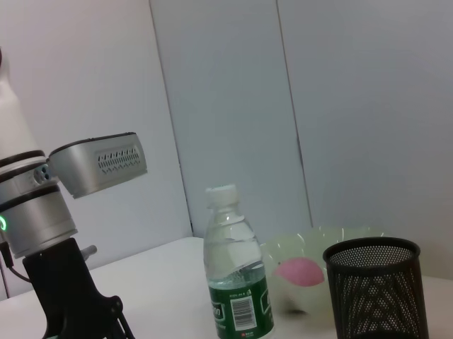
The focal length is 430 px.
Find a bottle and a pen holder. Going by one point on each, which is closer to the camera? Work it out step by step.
Bottle: at (236, 272), depth: about 41.0 cm
Pen holder: at (374, 286), depth: about 34.9 cm
Comparison: 34.9 < 41.0
Closer: pen holder
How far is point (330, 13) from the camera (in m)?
0.593
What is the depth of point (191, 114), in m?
0.926
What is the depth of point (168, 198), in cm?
99.3
